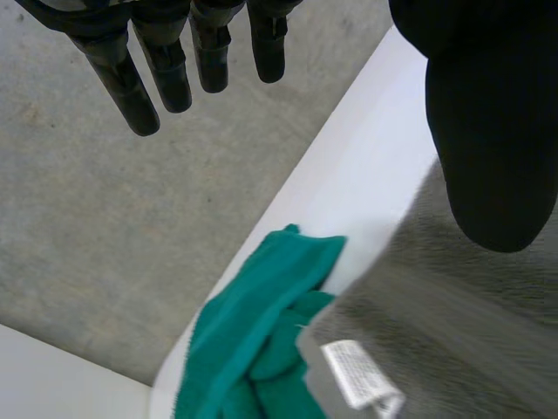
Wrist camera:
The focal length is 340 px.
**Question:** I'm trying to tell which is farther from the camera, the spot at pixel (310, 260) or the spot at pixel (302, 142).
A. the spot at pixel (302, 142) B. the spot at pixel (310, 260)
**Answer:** A

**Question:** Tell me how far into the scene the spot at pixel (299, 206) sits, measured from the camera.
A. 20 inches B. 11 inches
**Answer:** A

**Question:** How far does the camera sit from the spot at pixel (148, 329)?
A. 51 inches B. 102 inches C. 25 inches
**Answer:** C

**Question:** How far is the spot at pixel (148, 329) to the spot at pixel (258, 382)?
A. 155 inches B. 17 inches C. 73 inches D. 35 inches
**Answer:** B

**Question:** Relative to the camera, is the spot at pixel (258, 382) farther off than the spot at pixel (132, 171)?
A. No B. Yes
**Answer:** A

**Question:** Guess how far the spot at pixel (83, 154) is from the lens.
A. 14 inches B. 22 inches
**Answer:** B

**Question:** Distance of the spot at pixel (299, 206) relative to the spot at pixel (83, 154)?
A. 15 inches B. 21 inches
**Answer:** A

